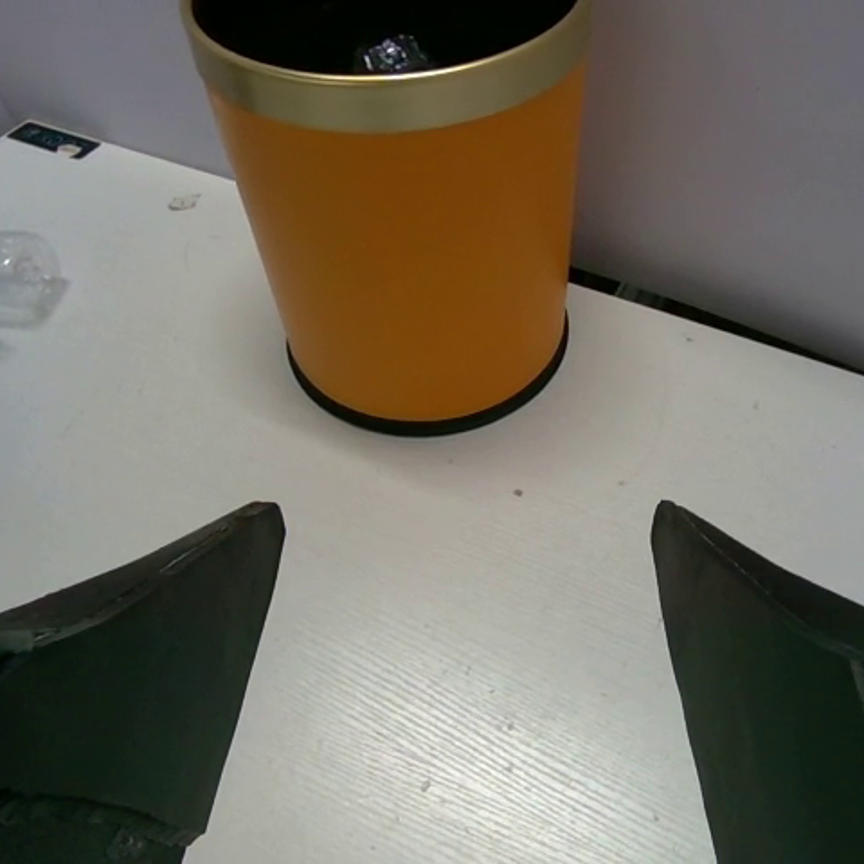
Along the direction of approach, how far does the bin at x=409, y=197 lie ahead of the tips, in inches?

9.9 inches in the pointing direction.

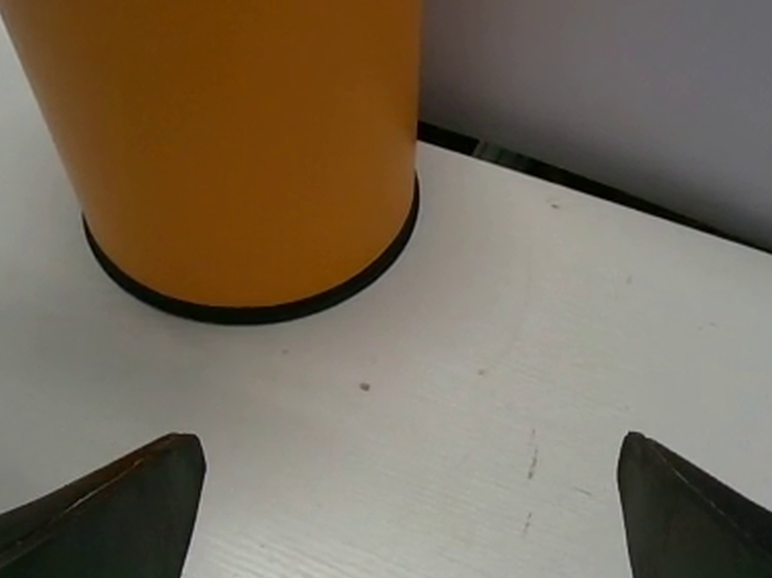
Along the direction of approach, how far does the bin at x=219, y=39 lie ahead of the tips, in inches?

9.7 inches in the pointing direction.

